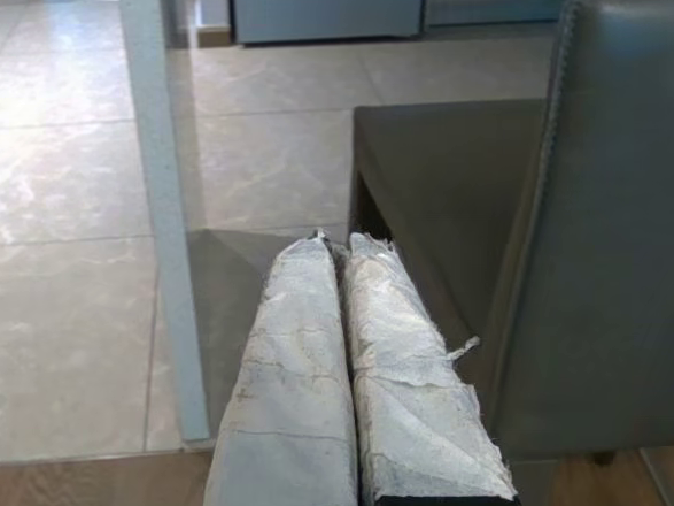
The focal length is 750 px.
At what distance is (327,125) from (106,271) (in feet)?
2.762

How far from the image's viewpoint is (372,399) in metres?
0.096

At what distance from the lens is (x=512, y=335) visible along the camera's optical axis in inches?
15.48

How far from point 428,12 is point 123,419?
202.1 centimetres

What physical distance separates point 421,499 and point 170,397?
3.888 feet

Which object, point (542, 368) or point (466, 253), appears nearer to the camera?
point (542, 368)

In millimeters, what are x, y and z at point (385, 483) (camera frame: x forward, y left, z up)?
(84, -5, -26)

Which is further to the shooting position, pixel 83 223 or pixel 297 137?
pixel 297 137

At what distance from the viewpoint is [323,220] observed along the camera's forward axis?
1687mm

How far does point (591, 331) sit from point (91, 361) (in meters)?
1.059

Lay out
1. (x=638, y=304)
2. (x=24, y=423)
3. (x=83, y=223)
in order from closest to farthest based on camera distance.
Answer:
(x=638, y=304)
(x=24, y=423)
(x=83, y=223)

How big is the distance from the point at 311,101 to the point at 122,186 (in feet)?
2.252

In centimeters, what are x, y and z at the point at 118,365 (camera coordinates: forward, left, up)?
(126.9, 38.6, -19.6)

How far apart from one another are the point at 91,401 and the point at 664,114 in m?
1.072

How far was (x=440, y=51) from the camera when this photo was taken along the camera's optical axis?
254.7 centimetres

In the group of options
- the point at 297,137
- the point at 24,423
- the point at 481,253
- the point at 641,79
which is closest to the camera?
the point at 641,79

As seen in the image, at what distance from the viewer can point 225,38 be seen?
2.592 m

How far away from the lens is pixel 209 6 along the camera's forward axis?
8.354 feet

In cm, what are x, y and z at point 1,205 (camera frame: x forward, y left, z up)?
(169.3, 79.3, 11.4)

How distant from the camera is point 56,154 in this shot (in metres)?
1.901

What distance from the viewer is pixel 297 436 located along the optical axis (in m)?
0.090

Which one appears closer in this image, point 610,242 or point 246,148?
point 610,242

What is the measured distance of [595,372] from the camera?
40.7cm
